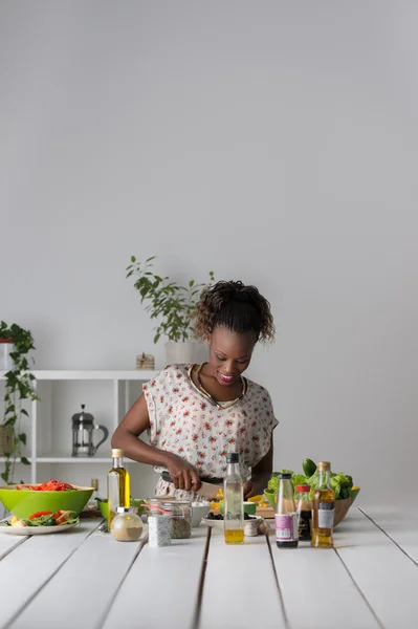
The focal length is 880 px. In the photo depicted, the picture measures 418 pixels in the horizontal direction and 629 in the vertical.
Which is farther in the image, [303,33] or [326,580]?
[303,33]

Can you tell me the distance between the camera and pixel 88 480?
446 centimetres

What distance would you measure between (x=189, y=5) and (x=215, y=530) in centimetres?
321

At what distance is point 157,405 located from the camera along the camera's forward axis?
2820 mm

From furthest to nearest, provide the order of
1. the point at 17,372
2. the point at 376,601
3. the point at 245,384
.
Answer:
the point at 17,372, the point at 245,384, the point at 376,601

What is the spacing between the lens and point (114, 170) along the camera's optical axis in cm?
457

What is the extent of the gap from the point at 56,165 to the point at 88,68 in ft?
1.76

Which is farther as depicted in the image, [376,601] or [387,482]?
[387,482]

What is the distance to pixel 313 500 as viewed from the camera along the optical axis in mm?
2016

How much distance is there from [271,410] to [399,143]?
2.16 meters

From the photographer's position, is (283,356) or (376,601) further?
(283,356)

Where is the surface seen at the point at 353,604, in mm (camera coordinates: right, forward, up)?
(242, 1472, -486)

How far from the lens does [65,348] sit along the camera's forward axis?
14.8ft

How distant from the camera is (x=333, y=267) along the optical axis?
4492 mm

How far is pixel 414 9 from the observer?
4.58 m

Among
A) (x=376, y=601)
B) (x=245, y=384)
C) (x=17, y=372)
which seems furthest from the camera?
(x=17, y=372)

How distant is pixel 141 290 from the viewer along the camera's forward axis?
4.30 meters

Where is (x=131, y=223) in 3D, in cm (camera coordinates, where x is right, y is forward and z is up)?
(-40, 455, 47)

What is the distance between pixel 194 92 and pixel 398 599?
11.5 ft

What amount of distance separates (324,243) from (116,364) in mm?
1227

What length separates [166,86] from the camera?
4598 millimetres

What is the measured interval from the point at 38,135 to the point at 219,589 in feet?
11.3

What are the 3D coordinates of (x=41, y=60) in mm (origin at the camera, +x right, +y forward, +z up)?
(-883, 4625, 1339)
